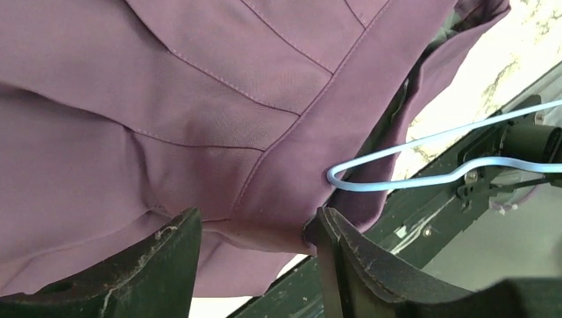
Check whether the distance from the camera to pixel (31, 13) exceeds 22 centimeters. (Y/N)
N

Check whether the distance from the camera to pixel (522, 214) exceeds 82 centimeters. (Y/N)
N

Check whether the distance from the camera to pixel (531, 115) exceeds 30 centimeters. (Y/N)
Y

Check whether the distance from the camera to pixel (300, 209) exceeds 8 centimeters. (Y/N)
Y

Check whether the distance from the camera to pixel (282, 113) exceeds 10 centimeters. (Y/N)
Y

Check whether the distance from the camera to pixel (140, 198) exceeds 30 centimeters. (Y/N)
N

